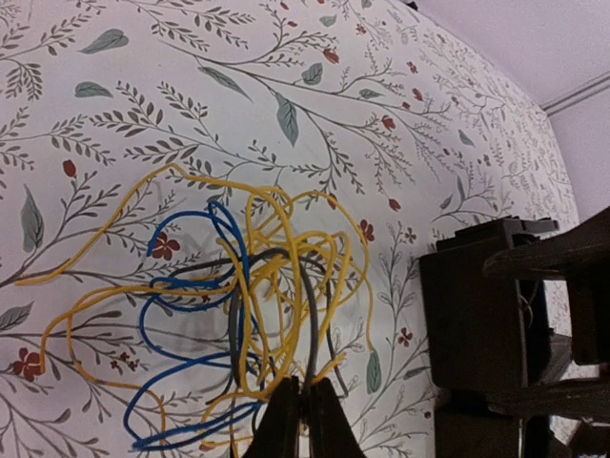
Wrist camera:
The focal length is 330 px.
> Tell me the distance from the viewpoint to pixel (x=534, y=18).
15.3 inches
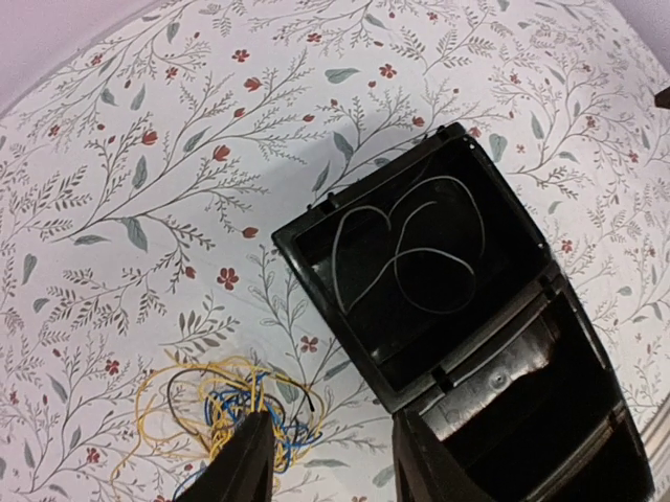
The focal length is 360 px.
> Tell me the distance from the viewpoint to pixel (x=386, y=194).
8.8 inches
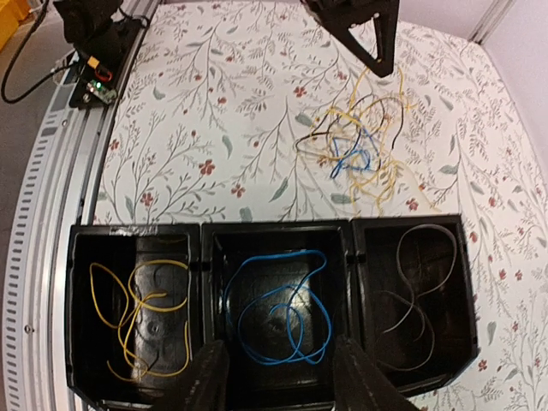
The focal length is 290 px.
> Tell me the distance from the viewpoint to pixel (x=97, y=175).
12.2 inches
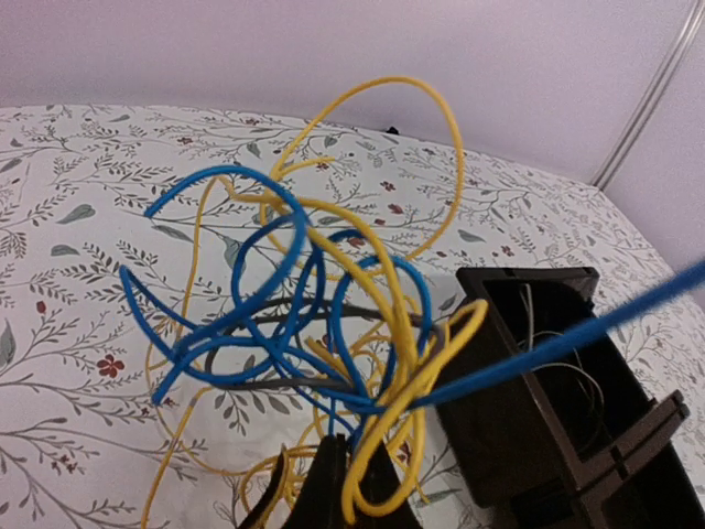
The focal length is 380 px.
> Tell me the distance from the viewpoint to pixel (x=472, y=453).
6.9 inches
